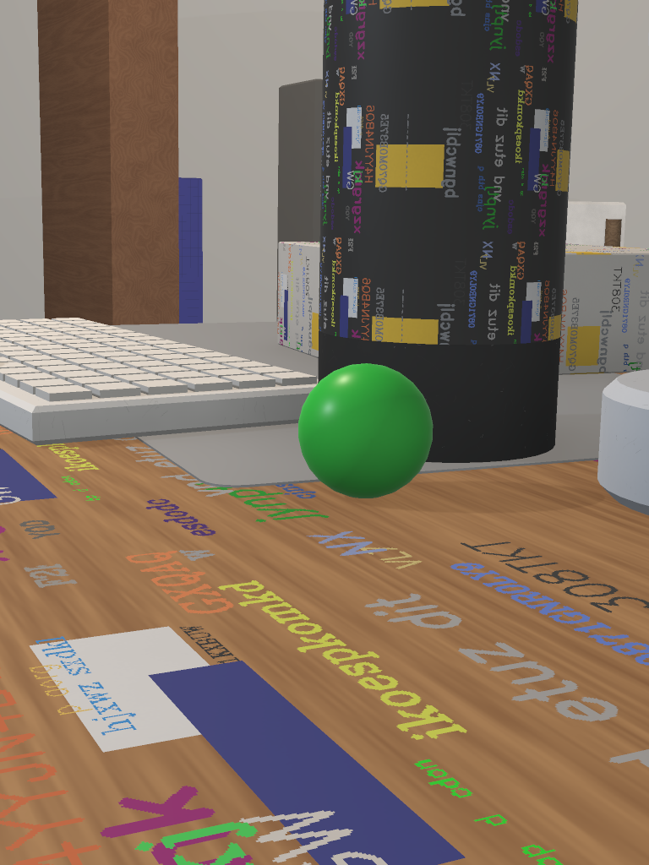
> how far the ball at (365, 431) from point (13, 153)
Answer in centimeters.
412.2
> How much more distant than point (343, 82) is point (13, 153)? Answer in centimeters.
379.4
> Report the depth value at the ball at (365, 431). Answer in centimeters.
34.3
